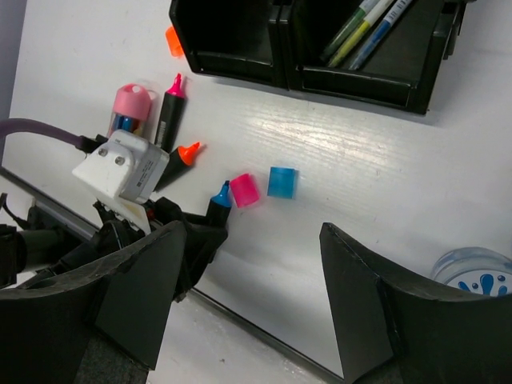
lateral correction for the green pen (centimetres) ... right: 7.5
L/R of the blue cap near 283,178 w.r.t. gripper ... right
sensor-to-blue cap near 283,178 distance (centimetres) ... 31.6
